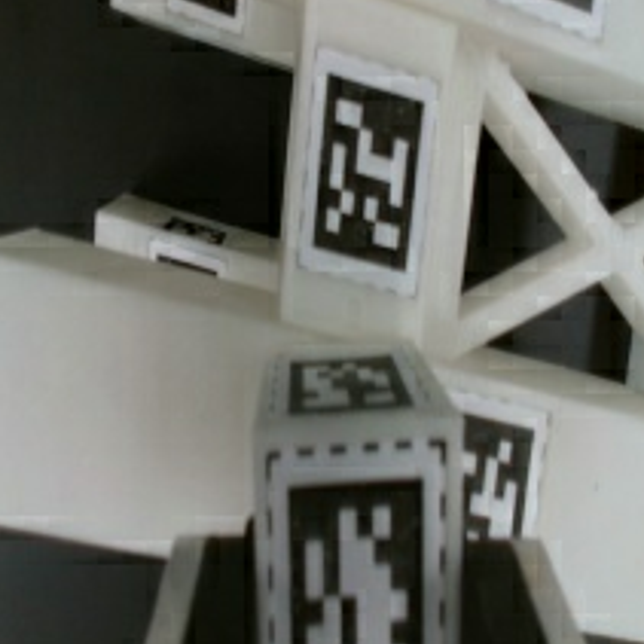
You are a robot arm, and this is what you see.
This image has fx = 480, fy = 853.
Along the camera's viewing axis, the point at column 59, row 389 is 9.8cm out.
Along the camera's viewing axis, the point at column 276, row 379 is 8.0cm out.
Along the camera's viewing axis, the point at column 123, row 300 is 9.7cm out.
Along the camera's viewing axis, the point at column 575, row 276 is 11.8cm out.
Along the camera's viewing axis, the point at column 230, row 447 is 10.2cm out.
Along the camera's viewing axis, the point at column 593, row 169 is 20.4cm out.
